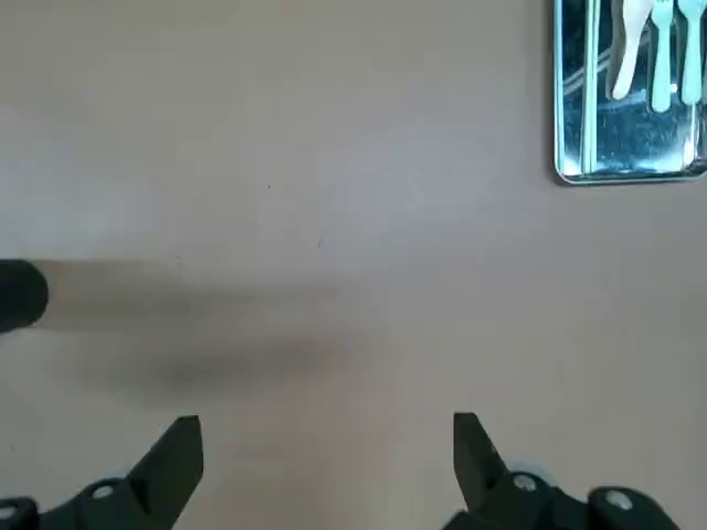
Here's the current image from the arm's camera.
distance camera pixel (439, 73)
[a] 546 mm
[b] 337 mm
[a] 546 mm
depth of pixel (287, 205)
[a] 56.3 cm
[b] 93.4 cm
[a] 56.3 cm
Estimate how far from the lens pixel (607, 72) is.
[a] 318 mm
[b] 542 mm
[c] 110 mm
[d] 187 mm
[b] 542 mm
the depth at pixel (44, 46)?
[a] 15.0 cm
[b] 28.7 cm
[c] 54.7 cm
[c] 54.7 cm
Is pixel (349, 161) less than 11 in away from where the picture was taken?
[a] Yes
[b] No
[b] No
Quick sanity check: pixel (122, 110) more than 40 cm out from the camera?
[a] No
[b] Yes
[b] Yes
